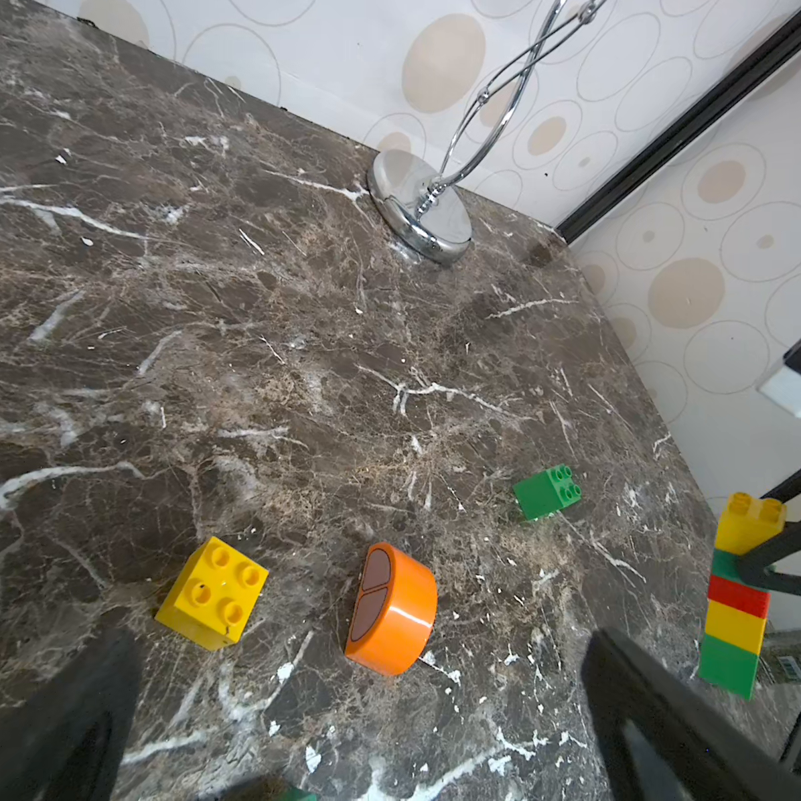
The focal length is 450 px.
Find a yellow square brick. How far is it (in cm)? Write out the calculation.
Pixel: (212, 593)
Endpoints: (179, 575), (249, 617)
Apparent size = √((249 − 179)² + (617 − 575)²) = 82 px
Actual size ≈ 3.5 cm
Depth = focal length × actual size ÷ apparent size = 450 × 3.5 ÷ 82 = 19.2 cm
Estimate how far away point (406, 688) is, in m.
0.266
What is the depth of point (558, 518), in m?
0.422
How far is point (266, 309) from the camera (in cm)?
33.7
